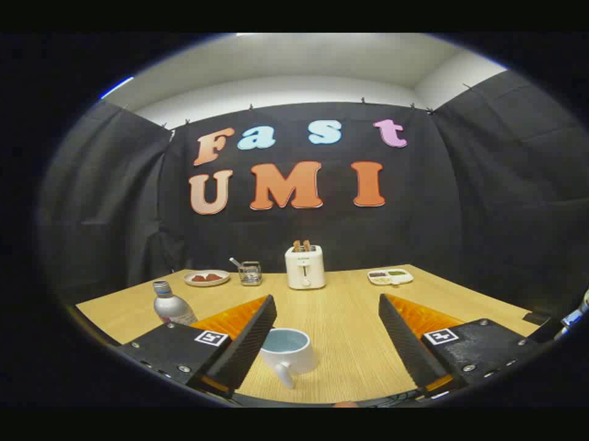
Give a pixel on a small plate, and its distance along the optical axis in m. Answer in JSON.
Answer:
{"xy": [206, 278], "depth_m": 0.777}

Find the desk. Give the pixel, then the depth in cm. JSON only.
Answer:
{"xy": [347, 331], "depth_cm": 33.2}

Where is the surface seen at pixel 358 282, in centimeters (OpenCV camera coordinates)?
(22.1, 25.1, 65.6)

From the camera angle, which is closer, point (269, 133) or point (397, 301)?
point (397, 301)

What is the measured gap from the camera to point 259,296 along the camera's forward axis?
1.999 ft

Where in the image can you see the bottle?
(172, 304)

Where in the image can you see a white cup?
[287,354]

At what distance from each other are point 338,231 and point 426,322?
800mm

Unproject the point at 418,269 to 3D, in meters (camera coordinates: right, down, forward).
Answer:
(0.507, 0.231, 0.697)

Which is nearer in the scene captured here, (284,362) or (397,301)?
(397,301)

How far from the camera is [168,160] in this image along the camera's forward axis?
3.498ft

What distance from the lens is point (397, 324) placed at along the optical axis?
0.294ft

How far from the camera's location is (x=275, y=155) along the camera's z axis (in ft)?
3.094

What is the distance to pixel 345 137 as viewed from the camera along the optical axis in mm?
902

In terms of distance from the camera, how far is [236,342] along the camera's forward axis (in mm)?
79

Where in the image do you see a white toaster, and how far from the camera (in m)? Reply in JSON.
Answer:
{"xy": [305, 267], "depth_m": 0.620}

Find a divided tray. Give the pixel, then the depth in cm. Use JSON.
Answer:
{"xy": [390, 276], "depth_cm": 61.9}

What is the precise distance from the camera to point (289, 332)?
0.885 ft

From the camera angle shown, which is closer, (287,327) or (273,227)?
(287,327)

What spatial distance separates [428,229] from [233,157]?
106.7 cm

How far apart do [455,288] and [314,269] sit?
460 mm

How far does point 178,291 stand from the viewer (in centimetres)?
63.8

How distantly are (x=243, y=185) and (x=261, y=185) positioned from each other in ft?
0.308
